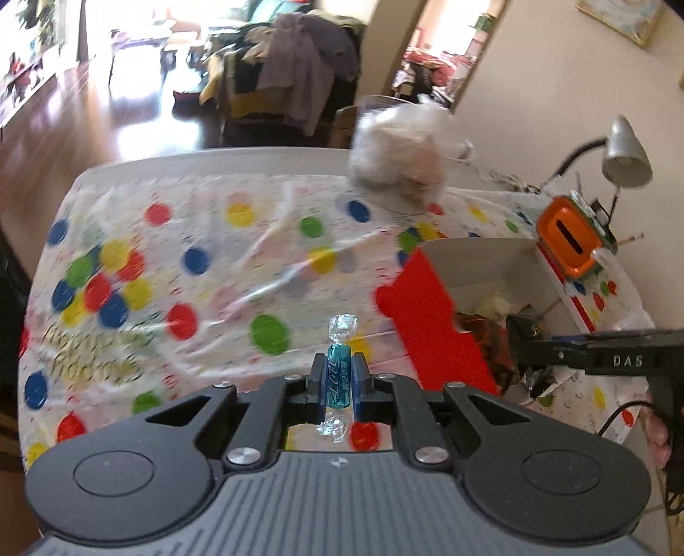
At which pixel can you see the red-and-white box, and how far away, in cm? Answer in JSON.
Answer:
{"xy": [432, 317], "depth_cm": 34.2}

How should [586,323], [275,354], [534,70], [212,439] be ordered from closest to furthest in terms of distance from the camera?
[212,439] → [275,354] → [586,323] → [534,70]

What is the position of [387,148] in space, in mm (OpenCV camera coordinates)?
(80, -223, 487)

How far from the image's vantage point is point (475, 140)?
114.1cm

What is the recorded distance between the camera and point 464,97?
3.698 ft

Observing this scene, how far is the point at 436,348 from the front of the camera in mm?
340

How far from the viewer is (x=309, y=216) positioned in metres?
0.490

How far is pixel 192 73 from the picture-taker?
2275mm

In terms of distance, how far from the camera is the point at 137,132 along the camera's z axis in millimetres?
1756

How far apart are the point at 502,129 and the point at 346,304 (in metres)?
1.062

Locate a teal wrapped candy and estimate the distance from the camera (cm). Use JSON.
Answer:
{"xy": [339, 371], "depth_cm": 12.9}

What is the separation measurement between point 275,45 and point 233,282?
66.19 inches

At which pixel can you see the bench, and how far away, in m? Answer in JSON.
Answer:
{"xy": [142, 42], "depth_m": 1.942}

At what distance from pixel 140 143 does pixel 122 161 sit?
170.7 centimetres

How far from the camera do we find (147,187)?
43.1 centimetres

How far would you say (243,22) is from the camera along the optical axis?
2.816m

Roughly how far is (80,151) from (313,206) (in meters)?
2.148

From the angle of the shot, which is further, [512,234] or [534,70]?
[534,70]

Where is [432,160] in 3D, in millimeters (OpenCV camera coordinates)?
(149, -197, 465)

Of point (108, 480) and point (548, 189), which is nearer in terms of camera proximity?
point (108, 480)
